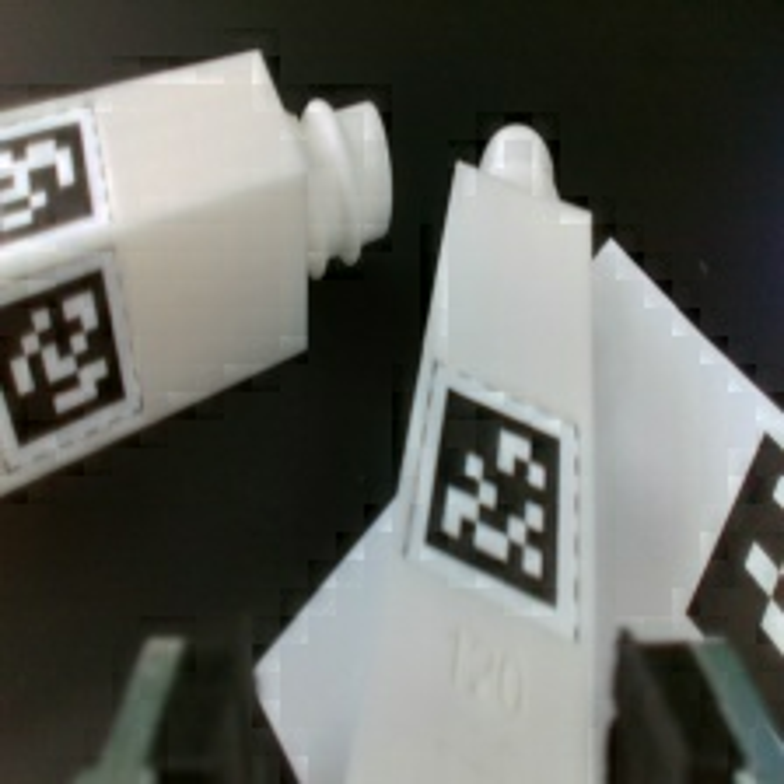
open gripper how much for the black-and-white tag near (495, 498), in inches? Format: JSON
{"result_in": 1.0}
